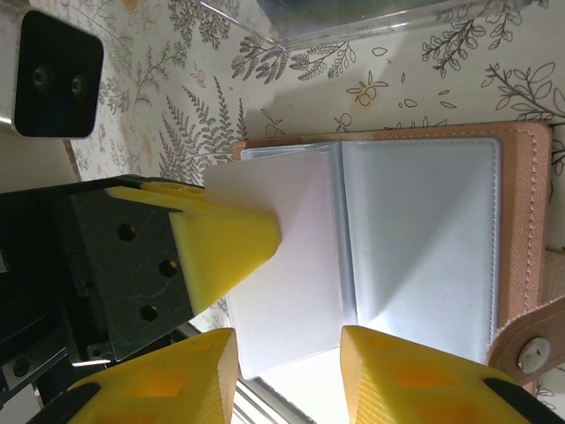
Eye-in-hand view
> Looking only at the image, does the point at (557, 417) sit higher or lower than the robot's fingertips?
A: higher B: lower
B
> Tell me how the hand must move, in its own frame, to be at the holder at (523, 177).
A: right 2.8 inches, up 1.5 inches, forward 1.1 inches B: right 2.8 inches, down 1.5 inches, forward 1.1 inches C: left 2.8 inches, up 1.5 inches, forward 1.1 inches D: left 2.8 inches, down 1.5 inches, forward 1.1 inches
A
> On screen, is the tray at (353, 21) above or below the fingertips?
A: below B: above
B
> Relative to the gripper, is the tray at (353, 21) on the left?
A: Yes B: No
B
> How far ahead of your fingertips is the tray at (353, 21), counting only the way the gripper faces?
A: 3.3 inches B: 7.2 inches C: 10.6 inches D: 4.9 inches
A
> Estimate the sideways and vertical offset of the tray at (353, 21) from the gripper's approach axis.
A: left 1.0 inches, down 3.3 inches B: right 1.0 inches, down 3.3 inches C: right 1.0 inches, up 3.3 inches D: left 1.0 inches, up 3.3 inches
C
